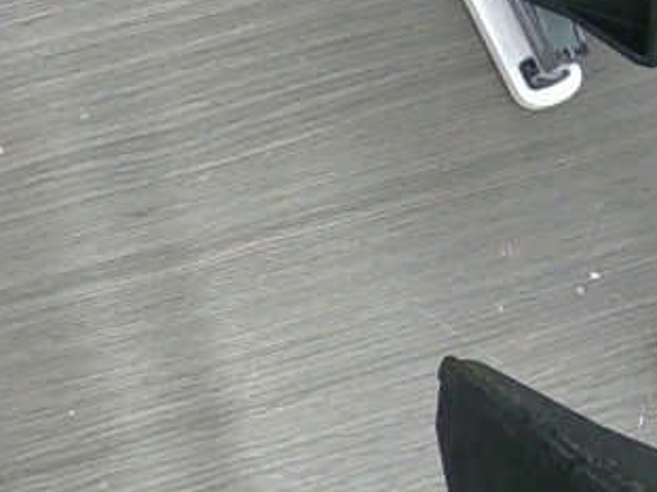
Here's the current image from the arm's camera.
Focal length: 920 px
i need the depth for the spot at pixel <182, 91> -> 36.7 centimetres.
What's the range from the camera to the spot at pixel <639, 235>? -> 39.7 centimetres.
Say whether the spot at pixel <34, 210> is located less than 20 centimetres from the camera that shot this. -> No.
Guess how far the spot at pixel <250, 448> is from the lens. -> 35.0 centimetres.
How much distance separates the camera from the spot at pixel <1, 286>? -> 33.9 centimetres.
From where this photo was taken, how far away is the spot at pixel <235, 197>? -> 36.4 centimetres.
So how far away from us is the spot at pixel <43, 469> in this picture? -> 33.2 centimetres.
